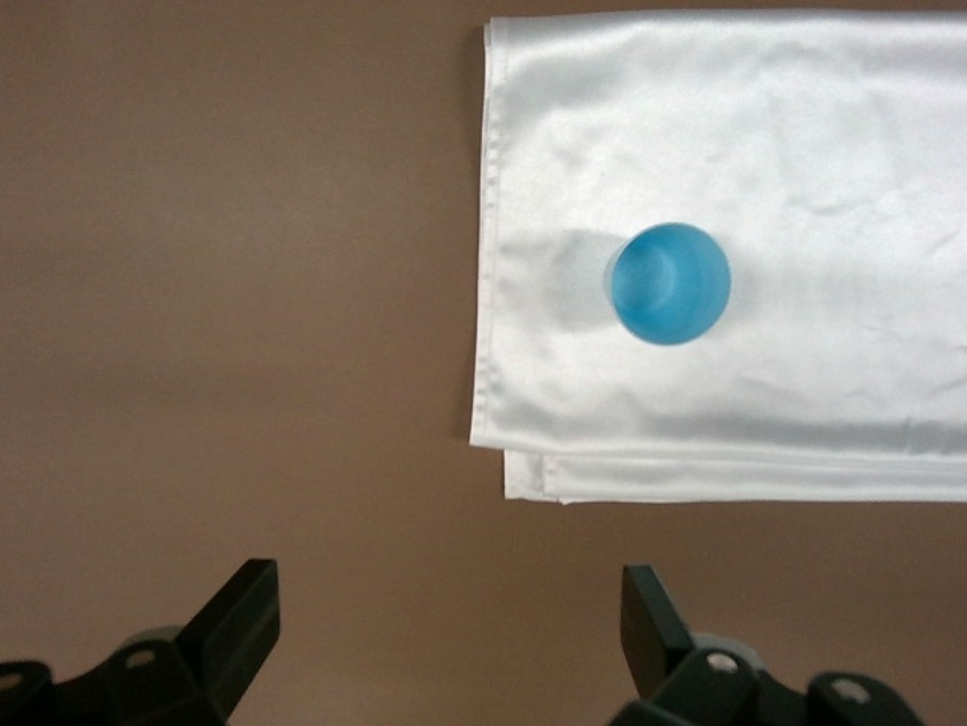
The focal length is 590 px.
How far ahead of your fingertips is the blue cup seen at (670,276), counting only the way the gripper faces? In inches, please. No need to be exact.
Along the gripper's pointing direction, the blue cup seen at (670,276) lies ahead of the fingertips by 11 in.

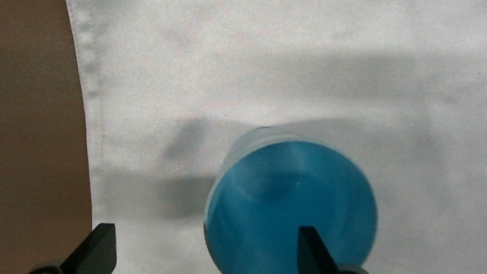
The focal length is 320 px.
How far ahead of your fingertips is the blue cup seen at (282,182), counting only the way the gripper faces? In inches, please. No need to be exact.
Along the gripper's pointing direction, the blue cup seen at (282,182) lies ahead of the fingertips by 2 in.

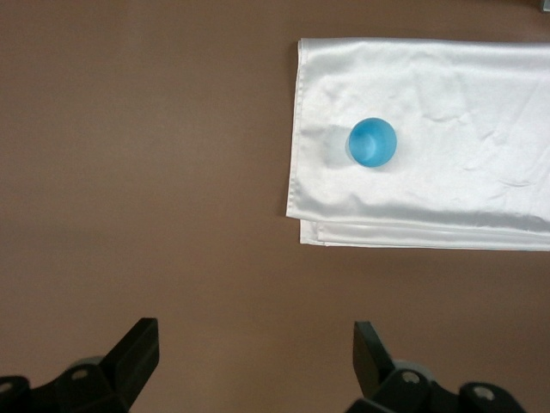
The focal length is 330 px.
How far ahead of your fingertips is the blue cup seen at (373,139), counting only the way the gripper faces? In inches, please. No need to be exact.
Along the gripper's pointing direction, the blue cup seen at (373,139) lies ahead of the fingertips by 15 in.

